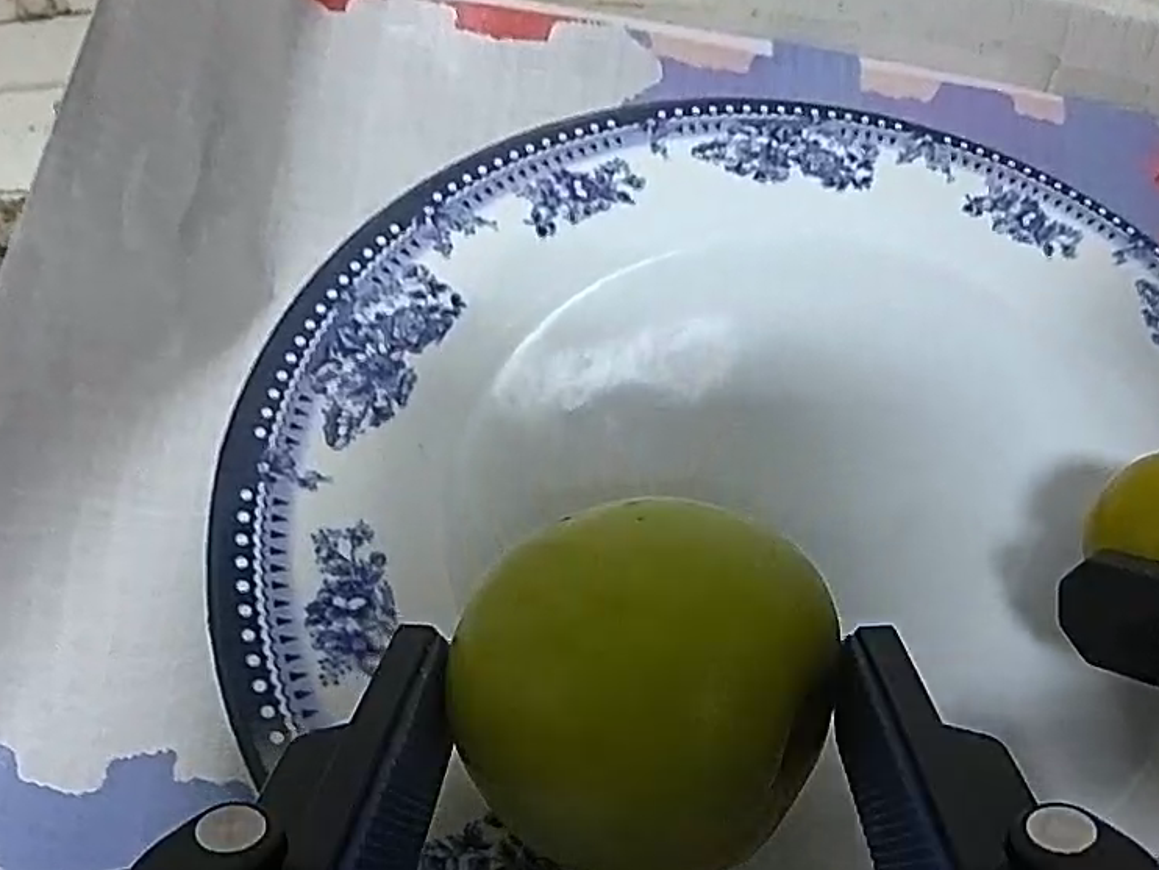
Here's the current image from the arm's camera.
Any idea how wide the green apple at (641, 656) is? It's about 4.4 cm across.
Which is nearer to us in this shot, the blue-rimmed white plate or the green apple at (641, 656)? The nearer one is the green apple.
